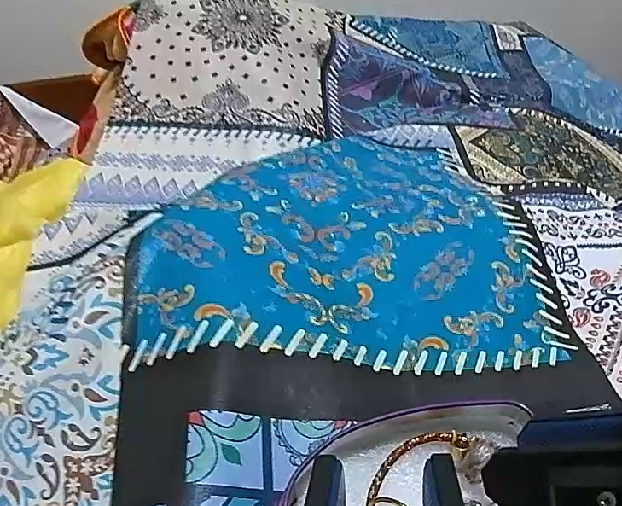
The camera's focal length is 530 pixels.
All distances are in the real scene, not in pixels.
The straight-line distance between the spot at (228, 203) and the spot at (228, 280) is 5.8cm.
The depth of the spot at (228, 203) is 27.2cm.
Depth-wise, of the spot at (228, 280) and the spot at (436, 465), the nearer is the spot at (436, 465).
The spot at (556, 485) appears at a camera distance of 10.6cm.
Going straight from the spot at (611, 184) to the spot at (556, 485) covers 42.3cm.
